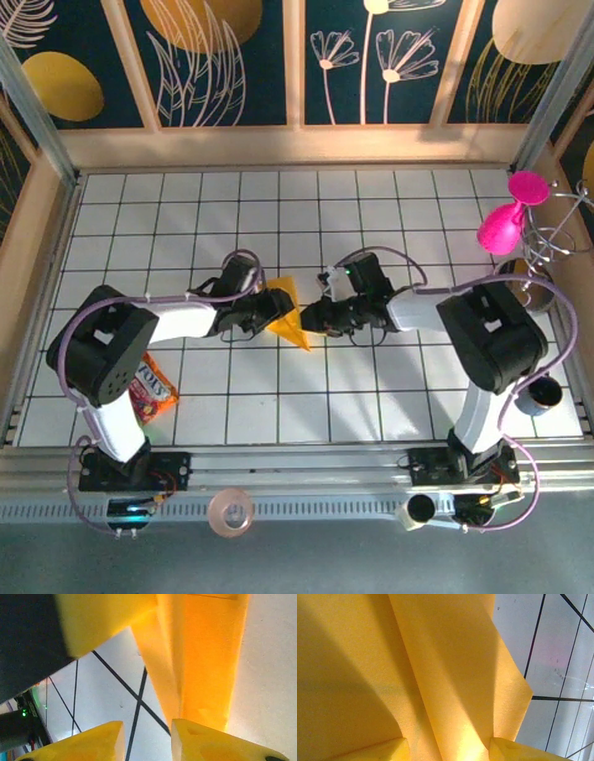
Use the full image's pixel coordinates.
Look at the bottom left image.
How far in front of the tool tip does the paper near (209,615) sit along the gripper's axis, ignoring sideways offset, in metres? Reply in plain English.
Measured along the approach axis, the fingertips are short of the paper near (209,615) by 0.029 m.
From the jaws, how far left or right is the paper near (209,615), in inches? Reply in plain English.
The lateral move that lines the hand up with the paper near (209,615) is 1.0 in to the right.
